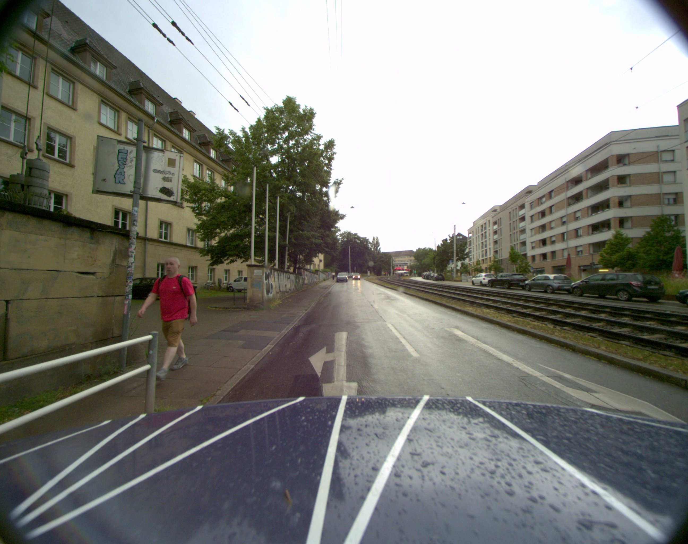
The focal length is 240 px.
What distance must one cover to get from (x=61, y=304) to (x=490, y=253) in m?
87.1

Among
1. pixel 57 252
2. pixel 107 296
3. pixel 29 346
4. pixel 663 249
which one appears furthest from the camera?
pixel 663 249

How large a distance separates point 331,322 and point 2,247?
686 cm

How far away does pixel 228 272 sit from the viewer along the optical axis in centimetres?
3153

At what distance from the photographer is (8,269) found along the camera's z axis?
8.24ft

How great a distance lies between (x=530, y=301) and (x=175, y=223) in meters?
29.5

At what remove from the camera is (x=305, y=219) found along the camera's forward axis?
1839 centimetres

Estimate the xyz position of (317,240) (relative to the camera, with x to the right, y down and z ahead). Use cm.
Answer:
(-235, -281, 1997)

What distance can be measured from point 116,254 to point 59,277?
797mm

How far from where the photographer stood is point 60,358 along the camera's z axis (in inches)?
117

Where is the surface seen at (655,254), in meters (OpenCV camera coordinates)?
(36.17, -2.38, 28.15)

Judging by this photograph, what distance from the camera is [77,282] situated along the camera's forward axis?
3153 millimetres

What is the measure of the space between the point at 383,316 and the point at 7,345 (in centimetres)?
825

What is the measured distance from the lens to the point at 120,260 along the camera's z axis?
372cm

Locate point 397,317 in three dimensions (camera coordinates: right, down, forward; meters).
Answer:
(1.89, 1.57, 8.85)

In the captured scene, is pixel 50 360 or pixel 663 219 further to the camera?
pixel 663 219

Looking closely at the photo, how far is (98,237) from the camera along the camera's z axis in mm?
3350

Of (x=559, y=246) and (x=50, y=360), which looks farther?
(x=559, y=246)

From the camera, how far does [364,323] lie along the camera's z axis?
26.2ft

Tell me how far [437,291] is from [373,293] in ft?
18.1

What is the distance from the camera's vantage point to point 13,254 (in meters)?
2.55

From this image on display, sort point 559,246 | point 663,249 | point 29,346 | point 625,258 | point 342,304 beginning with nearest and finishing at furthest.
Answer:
point 29,346, point 342,304, point 625,258, point 663,249, point 559,246

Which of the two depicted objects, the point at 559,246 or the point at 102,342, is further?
the point at 559,246
